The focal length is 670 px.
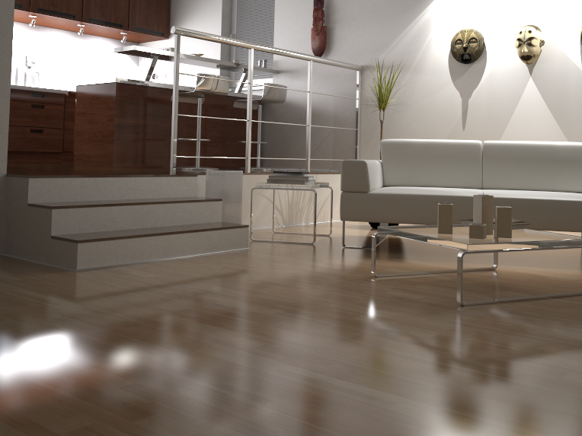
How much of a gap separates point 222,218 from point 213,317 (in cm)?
224

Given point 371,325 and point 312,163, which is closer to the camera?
point 371,325

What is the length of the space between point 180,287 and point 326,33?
4236 millimetres

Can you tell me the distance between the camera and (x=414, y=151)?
4769mm

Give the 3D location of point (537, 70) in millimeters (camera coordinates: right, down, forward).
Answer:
(2006, -1194, 5268)

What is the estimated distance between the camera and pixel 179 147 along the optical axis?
20.9 feet

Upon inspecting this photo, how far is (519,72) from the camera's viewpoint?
5.36 metres

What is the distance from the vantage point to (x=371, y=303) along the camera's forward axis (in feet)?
9.11

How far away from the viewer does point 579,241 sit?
3010mm

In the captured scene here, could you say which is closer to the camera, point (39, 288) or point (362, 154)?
point (39, 288)

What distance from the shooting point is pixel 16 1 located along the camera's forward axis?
673 centimetres

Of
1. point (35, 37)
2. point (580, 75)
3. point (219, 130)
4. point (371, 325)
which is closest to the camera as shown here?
point (371, 325)

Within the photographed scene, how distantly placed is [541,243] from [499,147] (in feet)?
6.07

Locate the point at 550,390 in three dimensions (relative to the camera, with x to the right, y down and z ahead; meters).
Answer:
(0.67, 0.44, 1.79)

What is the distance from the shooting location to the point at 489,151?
4632 millimetres

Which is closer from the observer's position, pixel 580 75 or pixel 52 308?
pixel 52 308

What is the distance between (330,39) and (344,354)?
5.04 metres

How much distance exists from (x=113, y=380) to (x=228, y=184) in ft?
9.73

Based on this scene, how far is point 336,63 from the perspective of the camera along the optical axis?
606cm

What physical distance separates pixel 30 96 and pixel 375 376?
241 inches

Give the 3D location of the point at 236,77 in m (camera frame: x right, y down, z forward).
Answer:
(-0.64, -1.65, 7.71)

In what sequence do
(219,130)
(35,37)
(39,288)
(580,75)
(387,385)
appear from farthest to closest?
1. (35,37)
2. (219,130)
3. (580,75)
4. (39,288)
5. (387,385)

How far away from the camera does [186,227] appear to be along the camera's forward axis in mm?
4073
